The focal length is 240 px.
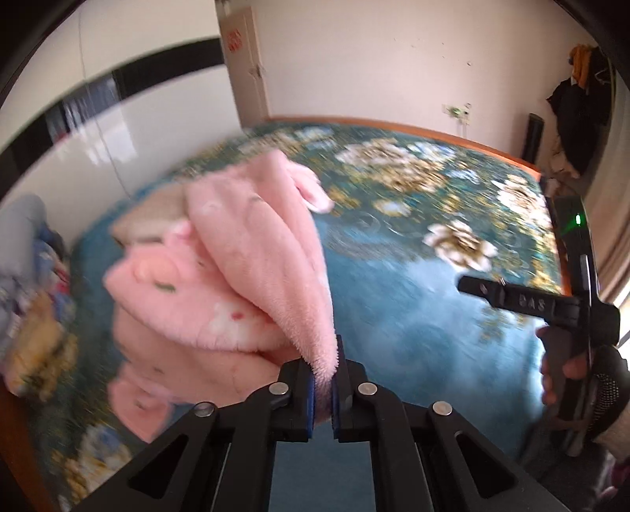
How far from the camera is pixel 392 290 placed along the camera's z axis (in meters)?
0.420

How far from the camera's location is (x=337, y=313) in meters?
0.408

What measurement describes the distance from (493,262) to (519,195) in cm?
41.7

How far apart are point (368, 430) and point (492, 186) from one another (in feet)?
2.807

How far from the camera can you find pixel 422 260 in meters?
0.453

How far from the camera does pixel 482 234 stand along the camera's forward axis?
47.6cm

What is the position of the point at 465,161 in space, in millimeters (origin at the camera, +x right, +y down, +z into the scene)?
(577, -440, 748)

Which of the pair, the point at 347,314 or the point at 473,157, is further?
the point at 473,157

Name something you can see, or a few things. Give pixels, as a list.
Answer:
- pink fleece garment (244,268)

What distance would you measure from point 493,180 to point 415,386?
0.763 m

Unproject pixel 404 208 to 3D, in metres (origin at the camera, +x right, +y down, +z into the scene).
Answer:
(0.223, -0.168, 0.576)

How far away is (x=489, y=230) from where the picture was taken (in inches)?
18.89

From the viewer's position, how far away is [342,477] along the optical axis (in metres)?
0.232

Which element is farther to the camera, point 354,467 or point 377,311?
point 377,311

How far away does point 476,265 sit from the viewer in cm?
42.3

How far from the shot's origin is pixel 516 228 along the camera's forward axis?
0.474m

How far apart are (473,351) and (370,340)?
0.567 ft
